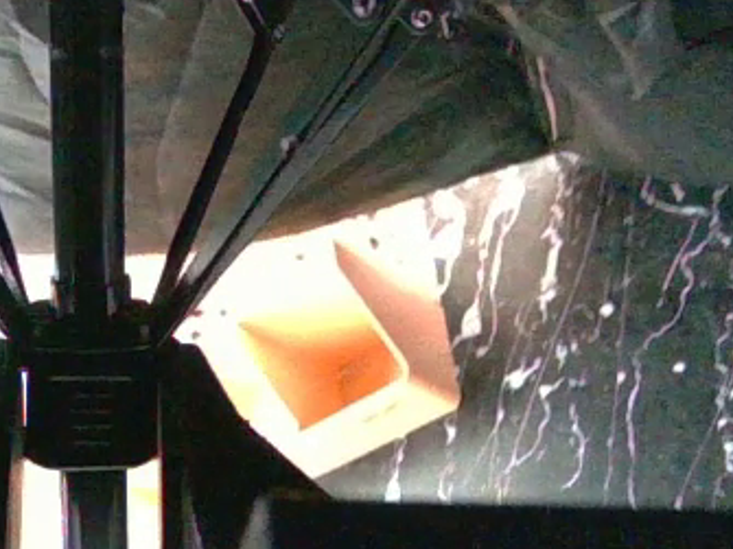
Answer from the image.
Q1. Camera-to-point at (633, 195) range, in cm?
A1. 51.1 cm

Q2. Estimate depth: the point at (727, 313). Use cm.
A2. 45.2 cm

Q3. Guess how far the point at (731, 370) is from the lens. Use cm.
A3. 44.1 cm

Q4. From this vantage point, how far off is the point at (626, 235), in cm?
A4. 50.4 cm

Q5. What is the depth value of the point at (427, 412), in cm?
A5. 53.2 cm

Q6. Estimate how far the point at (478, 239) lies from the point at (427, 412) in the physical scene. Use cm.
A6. 10.7 cm

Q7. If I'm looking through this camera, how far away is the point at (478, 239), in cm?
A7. 57.1 cm

